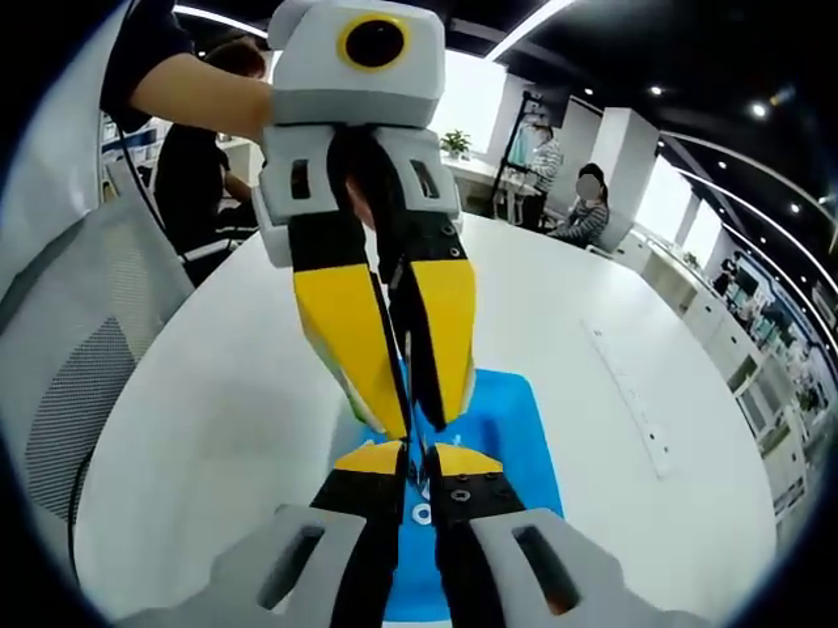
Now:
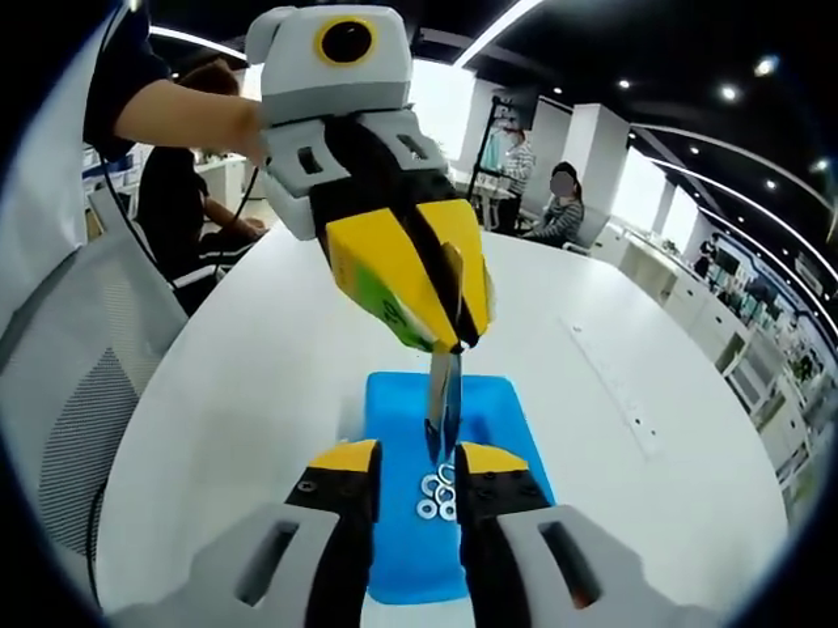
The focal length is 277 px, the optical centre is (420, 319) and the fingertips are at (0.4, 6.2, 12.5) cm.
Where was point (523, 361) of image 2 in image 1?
[542, 361]
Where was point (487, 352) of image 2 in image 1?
[505, 348]
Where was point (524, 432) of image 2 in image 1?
[538, 436]
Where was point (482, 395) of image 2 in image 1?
[497, 393]
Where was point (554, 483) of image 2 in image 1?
[564, 493]
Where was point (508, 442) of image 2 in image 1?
[519, 446]
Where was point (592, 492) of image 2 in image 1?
[601, 506]
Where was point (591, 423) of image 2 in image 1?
[606, 432]
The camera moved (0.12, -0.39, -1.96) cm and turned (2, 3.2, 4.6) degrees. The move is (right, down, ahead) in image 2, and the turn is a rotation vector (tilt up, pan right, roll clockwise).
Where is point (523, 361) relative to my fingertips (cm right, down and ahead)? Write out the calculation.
Match in image 1: (542, 361)
Lens distortion: small
Corrected for the turn = (542, 361) rotated by (-2, -3.2, -4.6) degrees = (528, 361)
Shift in x = 528 - 523 = 5 px, too small to triangulate
Estimated depth: about 33.6 cm
Right of the camera: about 13.2 cm
Down from the camera: about 5.4 cm
Offset = (right, down, depth) - fingertips = (13.2, 5.4, 33.6) - (0.4, 6.2, 12.5) = (12.8, -0.8, 21.1) cm
Is that point where the fingertips would close? no
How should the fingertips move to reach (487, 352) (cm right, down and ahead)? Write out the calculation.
Match in image 1: (505, 348)
Lens distortion: small
Corrected for the turn = (505, 348) rotated by (-2, -3.2, -4.6) degrees = (491, 351)
Shift in x = 491 - 487 = 4 px, too small to triangulate
Estimated depth: about 33.8 cm
Right of the camera: about 8.5 cm
Down from the camera: about 4.1 cm
Offset = (right, down, depth) - fingertips = (8.5, 4.1, 33.8) - (0.4, 6.2, 12.5) = (8.1, -2.1, 21.3) cm
Is that point where the fingertips would close? no
